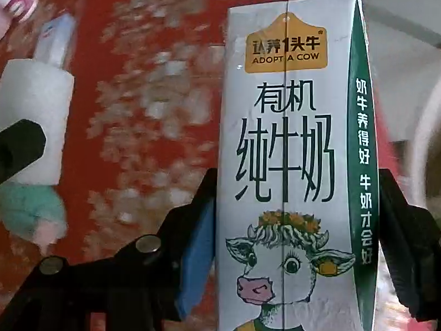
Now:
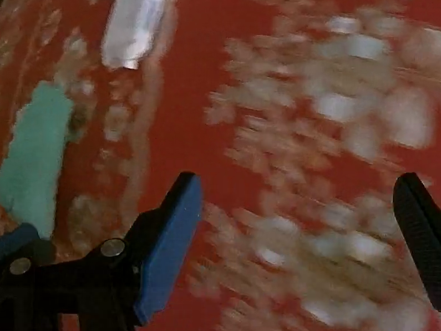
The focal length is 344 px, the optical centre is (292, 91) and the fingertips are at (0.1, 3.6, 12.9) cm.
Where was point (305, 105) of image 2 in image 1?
[140, 113]
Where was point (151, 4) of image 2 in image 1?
[52, 67]
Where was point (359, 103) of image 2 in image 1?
[169, 104]
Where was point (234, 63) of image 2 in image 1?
[102, 97]
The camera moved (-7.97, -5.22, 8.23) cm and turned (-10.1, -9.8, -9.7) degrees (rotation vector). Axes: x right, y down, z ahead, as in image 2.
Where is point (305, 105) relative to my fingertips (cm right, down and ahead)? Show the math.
Same point in image 1: (140, 113)
Lens distortion: too large to triangulate
Depth by eye ≈ 18.3 cm
Right of the camera = (x - centre x) × depth / focal length = (305 - 292) × 18.3 / 344 = 0.7 cm
Down from the camera = (y - centre y) × depth / focal length = (105 - 91) × 18.3 / 344 = 0.7 cm
Offset = (right, down, depth) - fingertips = (0.7, 0.7, 18.3) - (0.1, 3.6, 12.9) = (0.6, -2.9, 5.4) cm
If I closed now, would that point be between the fingertips? no
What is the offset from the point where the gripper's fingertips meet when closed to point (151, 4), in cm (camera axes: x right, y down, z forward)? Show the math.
Same point in image 1: (52, 67)
Lens distortion: too large to triangulate
Depth by eye ≈ 23.9 cm
Right of the camera ≈ -10.7 cm
Down from the camera ≈ -6.6 cm
Offset = (right, down, depth) - fingertips = (-10.7, -6.6, 23.9) - (0.1, 3.6, 12.9) = (-10.8, -10.2, 11.0) cm
If I closed now, would that point be between the fingertips? no
